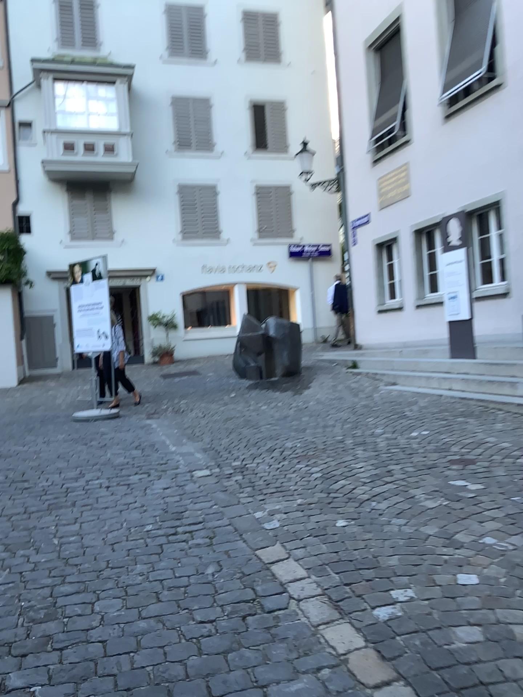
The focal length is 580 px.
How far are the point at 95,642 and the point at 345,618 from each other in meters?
1.01

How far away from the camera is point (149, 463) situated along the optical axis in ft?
16.4

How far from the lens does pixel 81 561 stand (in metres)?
3.08

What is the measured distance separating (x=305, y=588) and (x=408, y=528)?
0.84 metres

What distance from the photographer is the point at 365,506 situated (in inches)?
142

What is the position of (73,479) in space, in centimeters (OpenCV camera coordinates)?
(-150, 111, 464)

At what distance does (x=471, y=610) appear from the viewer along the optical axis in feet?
7.74

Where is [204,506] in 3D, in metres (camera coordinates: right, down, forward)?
(-0.37, 1.10, 3.84)

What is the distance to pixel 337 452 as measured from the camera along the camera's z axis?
4.91 m

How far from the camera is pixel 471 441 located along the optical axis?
480cm

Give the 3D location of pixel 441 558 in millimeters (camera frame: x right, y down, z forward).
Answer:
(882, 1060, 2822)

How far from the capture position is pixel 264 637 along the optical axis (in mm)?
2285

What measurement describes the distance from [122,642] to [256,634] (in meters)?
0.53

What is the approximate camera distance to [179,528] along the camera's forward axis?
348 cm

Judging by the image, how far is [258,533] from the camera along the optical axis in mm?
3324
